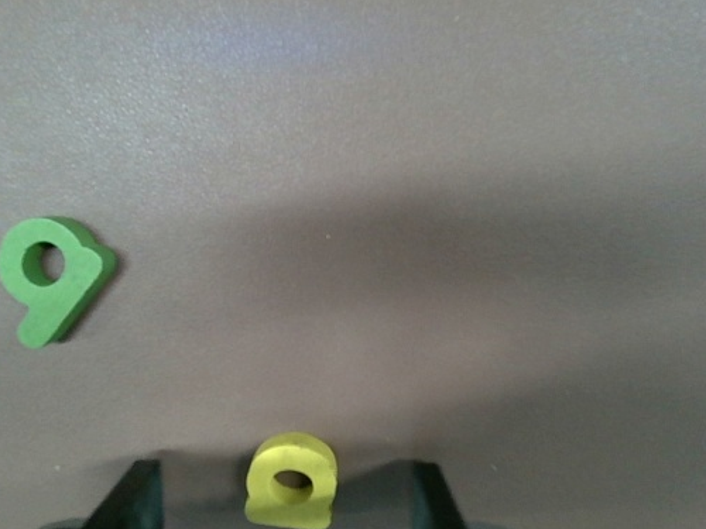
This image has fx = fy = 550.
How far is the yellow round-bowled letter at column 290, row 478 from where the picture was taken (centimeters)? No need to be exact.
Around 15 centimeters.
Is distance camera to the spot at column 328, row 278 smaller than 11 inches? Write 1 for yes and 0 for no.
1
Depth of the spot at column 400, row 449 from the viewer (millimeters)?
151 millimeters from the camera.
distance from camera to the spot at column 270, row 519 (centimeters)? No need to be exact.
15 centimeters from the camera.
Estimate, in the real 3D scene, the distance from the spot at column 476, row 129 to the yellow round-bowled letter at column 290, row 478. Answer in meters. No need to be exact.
I get 0.11 meters.
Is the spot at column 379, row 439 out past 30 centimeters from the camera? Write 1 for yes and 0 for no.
0
